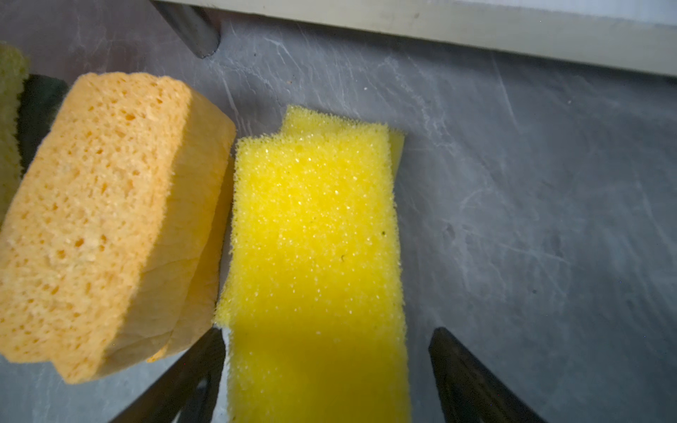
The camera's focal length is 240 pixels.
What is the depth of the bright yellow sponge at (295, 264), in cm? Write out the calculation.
Actual span ≈ 6.8 cm
Endpoints: (229, 264), (401, 264)
Apparent span = 401 − 229 = 172 px
Distance = focal length × actual span / apparent span = 240 × 6.8 / 172 = 9.5 cm
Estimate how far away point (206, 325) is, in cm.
13.3
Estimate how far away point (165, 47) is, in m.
0.188
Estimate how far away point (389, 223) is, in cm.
9.3
